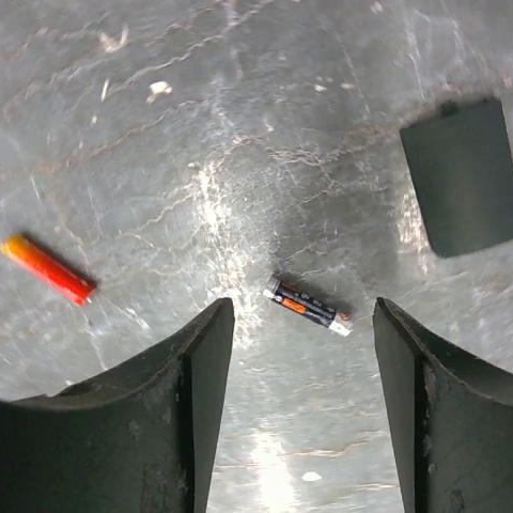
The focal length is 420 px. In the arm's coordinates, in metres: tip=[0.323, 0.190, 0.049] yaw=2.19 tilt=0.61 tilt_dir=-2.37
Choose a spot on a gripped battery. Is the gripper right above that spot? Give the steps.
Gripped battery: pixel (284, 294)
Spot straight below the gripper: (311, 273)
Gap right in the image ≈ -0.011 m
Gap up in the image ≈ -0.008 m
Image right, in the arm's axes = (cos(yaw), sin(yaw)) = (cos(2.19), sin(2.19)) = (-0.580, 0.814)
Image up, in the arm's axes = (-sin(yaw), cos(yaw)) = (-0.814, -0.580)
Move = gap right × image right + gap up × image up = -0.011 × (-0.580, 0.814) + (-0.008) × (-0.814, -0.580) = (0.013, -0.004) m
Goal = tip + move = (0.323, 0.190) + (0.013, -0.004) = (0.336, 0.186) m
Distance to move = √(0.013² + (-0.004)²) = 0.014 m
Lined up (within 0.02 m)? 0.014 < 0.02, so yes
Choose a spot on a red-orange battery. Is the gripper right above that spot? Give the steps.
Red-orange battery: pixel (16, 248)
Spot straight below the gripper: (311, 273)
Gap right in the image ≈ -0.130 m
Gap up in the image ≈ 0.012 m
Image right, in the arm's axes = (cos(yaw), sin(yaw)) = (cos(2.19), sin(2.19)) = (-0.580, 0.814)
Image up, in the arm's axes = (-sin(yaw), cos(yaw)) = (-0.814, -0.580)
Move = gap right × image right + gap up × image up = -0.130 × (-0.580, 0.814) + 0.012 × (-0.814, -0.580) = (0.066, -0.113) m
Goal = tip + move = (0.323, 0.190) + (0.066, -0.113) = (0.389, 0.077) m
Distance to move = √(0.066² + (-0.113)²) = 0.131 m
Lined up (within 0.02 m)? 0.131 ≥ 0.02, so no
